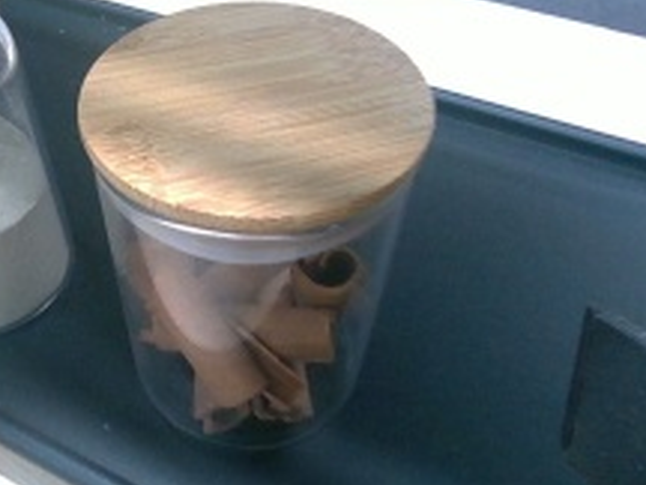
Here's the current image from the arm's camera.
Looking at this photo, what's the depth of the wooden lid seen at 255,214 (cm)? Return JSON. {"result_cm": 10.6}
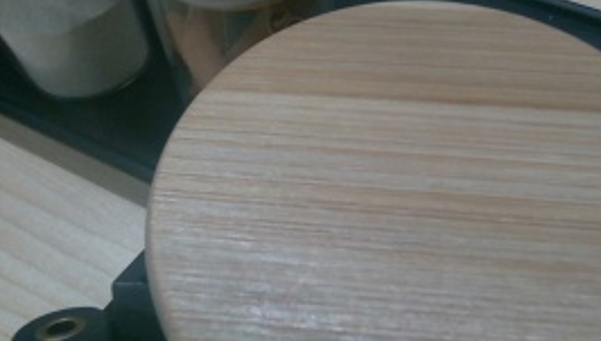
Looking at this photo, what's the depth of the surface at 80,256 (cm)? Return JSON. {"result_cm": 20.6}
